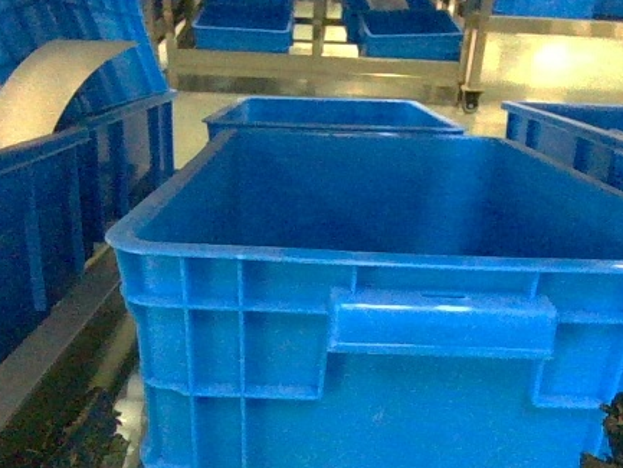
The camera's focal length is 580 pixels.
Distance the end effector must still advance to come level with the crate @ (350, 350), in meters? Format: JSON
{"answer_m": 0.137}
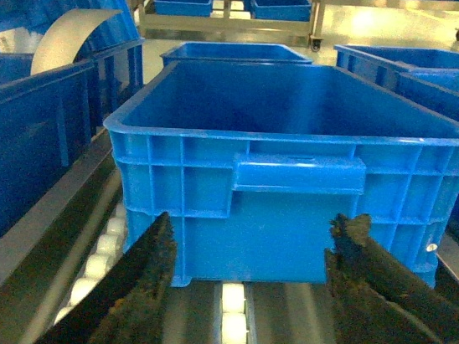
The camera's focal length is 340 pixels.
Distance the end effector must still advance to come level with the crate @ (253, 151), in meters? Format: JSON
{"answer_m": 0.155}
